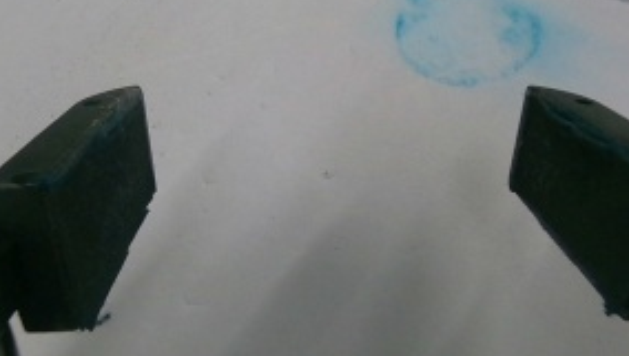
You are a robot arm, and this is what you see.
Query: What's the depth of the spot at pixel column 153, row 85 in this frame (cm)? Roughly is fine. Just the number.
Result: 17
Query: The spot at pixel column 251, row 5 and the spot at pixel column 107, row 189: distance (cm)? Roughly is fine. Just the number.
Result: 12
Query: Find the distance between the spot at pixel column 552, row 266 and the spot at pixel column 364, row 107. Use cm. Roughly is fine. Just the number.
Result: 7
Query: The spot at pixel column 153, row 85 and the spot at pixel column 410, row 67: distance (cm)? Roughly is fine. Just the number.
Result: 9
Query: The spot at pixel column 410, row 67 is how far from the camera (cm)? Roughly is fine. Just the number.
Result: 15
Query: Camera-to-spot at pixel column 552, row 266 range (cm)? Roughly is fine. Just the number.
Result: 12
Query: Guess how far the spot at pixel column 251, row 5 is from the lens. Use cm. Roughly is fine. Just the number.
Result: 18
